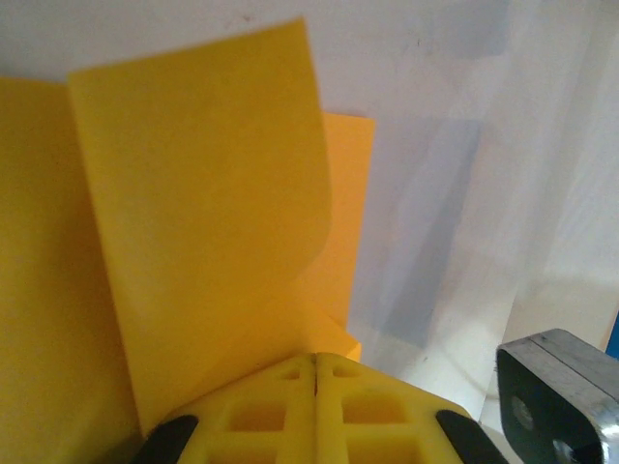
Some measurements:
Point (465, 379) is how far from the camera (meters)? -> 0.349 m
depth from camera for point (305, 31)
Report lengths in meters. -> 0.068 m
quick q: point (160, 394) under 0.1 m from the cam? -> yes
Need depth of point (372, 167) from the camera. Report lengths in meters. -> 0.102 m
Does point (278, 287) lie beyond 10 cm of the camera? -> no
